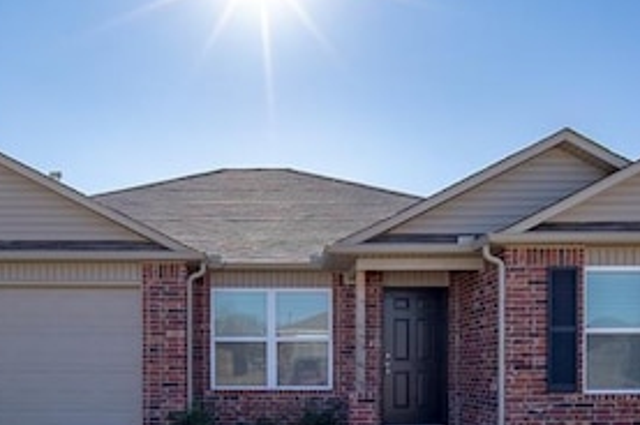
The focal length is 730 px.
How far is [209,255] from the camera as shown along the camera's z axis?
1108cm

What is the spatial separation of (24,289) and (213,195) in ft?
16.4

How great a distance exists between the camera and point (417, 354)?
12053mm

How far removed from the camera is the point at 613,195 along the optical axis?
10006 millimetres

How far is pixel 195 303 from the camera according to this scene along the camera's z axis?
1140 cm

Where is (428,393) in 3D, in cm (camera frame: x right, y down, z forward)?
(180, 304, 1200)

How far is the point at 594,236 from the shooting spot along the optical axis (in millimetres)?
9559

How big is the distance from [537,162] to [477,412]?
12.3 ft

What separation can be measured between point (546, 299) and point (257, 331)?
4.44m

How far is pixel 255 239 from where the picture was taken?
40.6 ft

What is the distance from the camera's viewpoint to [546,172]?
11136mm

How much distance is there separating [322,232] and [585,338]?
4.89 meters

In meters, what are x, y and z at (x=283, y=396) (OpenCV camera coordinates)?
(-0.59, 2.92, 11.30)

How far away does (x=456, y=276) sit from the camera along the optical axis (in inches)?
457

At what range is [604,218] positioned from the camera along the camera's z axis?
9.92 m

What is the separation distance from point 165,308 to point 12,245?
8.10 feet

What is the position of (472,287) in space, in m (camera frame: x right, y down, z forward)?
(2.23, 1.14, 10.87)

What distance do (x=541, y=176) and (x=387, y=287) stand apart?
2.89 meters
